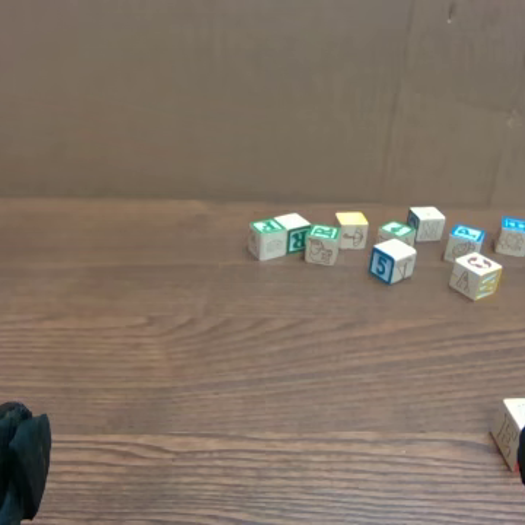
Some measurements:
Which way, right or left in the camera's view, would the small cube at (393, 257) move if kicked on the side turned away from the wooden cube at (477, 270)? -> right
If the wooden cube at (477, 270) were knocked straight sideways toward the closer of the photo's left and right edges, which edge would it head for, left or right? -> right
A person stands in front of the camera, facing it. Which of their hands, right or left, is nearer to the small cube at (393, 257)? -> left
